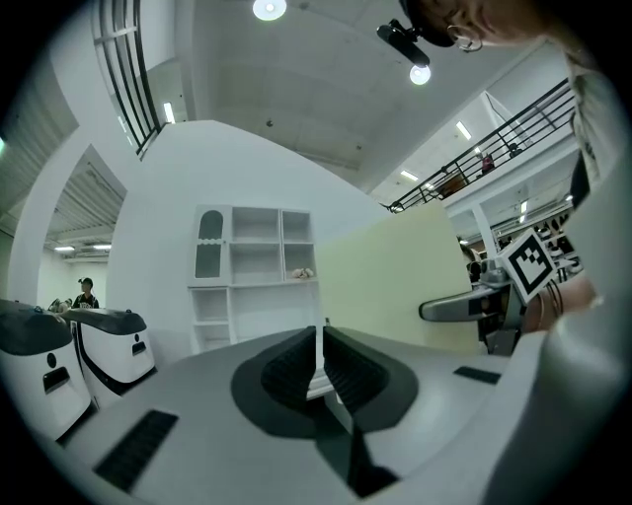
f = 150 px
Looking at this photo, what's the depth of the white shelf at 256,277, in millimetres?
The depth is 1220 millimetres.
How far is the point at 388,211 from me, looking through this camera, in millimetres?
The camera is 2213 millimetres from the point at 388,211.
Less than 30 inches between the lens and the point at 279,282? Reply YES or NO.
NO
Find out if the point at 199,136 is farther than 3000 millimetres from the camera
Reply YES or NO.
NO
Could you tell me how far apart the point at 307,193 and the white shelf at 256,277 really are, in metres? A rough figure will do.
Just about 1.10 metres.
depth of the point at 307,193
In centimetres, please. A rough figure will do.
The point at 307,193 sits about 168 centimetres away.
